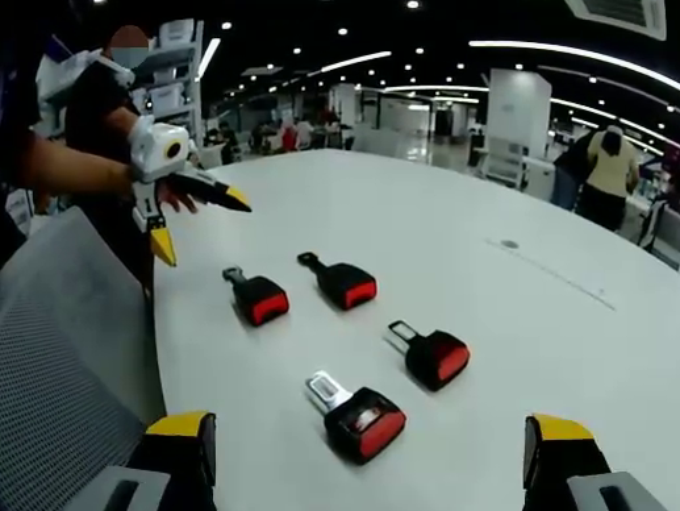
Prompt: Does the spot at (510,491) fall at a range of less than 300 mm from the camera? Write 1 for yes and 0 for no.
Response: 1

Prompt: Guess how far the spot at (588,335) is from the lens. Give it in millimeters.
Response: 258 mm

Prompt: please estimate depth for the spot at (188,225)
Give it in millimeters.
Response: 627 mm

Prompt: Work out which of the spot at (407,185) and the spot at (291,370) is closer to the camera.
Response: the spot at (291,370)

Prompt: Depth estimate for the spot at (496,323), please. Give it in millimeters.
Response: 297 mm

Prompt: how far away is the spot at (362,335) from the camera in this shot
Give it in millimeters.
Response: 293 mm

